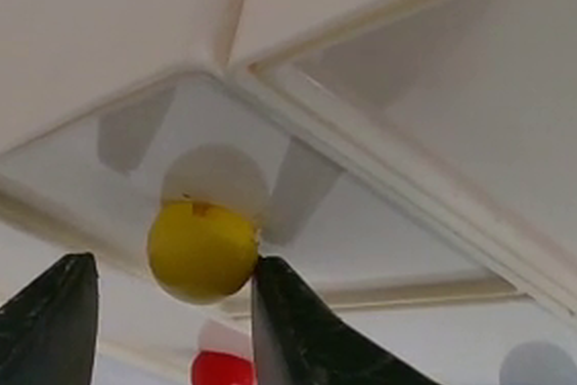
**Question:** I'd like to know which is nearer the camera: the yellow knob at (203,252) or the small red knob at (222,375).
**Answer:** That's the yellow knob.

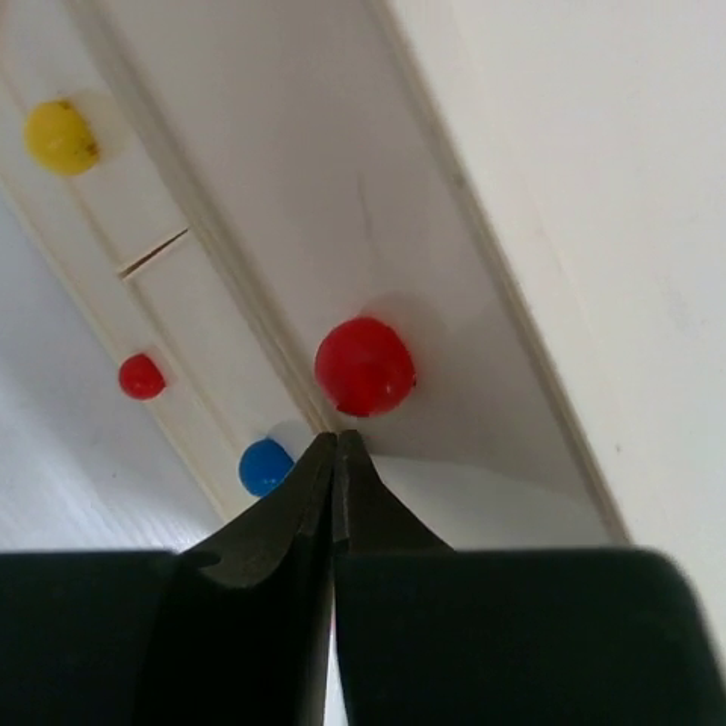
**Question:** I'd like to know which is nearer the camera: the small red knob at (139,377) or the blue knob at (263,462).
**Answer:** That's the blue knob.

